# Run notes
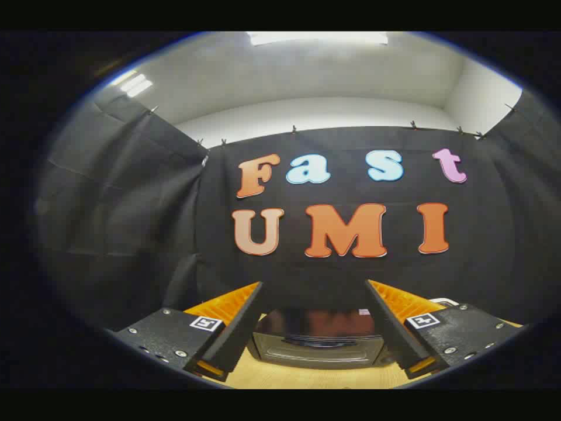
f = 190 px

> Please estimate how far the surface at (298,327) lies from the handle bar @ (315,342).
9.6 cm
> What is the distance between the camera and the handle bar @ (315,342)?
32.8 cm
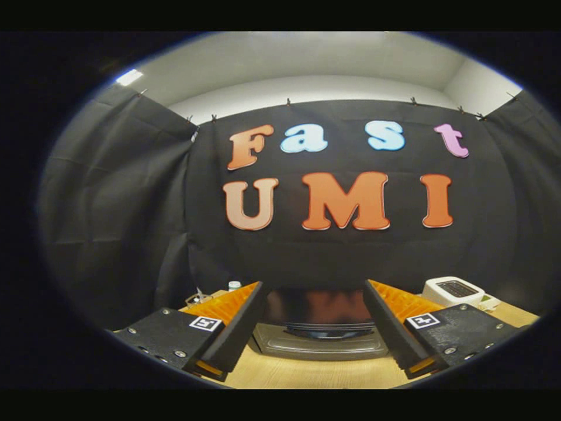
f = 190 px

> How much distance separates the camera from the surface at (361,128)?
70.4 cm
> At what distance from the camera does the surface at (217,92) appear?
150.9 cm
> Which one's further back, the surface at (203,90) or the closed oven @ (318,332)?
the surface at (203,90)
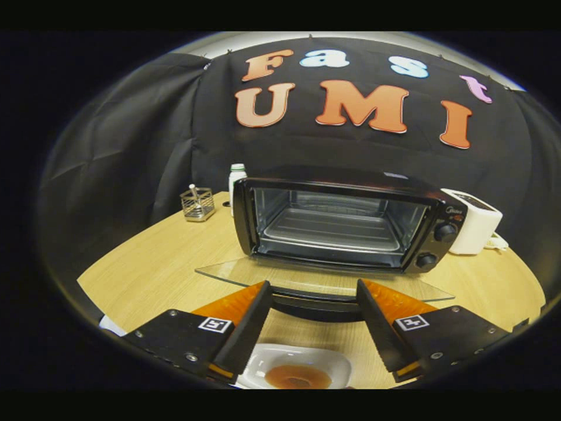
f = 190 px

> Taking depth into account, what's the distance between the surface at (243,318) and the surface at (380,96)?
77.4 cm
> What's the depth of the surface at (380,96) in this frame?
50.1 cm
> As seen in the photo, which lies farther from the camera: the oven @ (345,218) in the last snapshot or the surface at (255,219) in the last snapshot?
the oven @ (345,218) in the last snapshot
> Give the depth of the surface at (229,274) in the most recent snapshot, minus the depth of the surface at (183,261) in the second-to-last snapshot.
-61.1 cm
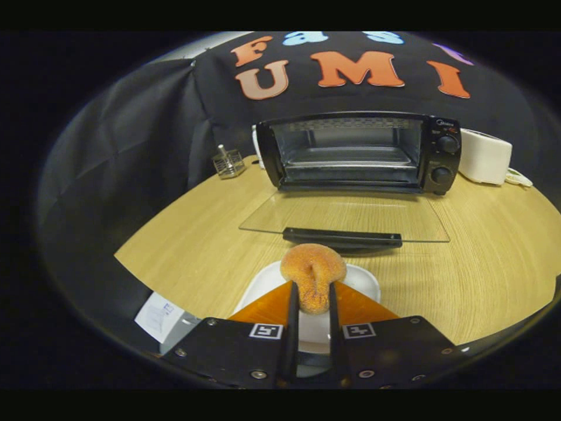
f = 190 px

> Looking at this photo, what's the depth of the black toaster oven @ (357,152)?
38.8 cm
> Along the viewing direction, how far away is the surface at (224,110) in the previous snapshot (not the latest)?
75.4 cm
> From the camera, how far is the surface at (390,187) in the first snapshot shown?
72.0 cm
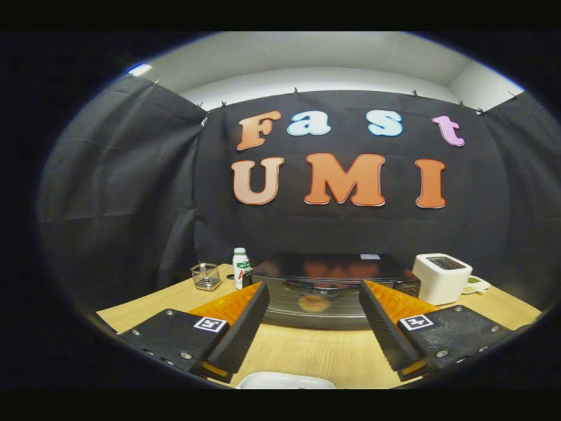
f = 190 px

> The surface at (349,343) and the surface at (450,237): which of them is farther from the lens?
the surface at (450,237)
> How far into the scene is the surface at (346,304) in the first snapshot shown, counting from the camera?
66.9 cm
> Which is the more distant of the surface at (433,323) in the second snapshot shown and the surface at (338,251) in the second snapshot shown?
the surface at (338,251) in the second snapshot shown
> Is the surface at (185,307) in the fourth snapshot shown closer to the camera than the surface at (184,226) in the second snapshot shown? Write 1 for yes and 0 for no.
1
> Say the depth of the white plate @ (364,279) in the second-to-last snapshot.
16.3 cm
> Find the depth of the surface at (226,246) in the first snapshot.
96.5 cm
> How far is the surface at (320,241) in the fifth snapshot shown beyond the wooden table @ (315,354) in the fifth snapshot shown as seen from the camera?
53.7 cm
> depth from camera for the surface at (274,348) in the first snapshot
35.2 cm
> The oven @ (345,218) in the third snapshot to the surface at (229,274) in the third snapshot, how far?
28.5 cm
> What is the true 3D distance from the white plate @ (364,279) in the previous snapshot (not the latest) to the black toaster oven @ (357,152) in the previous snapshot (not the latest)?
33.4 cm
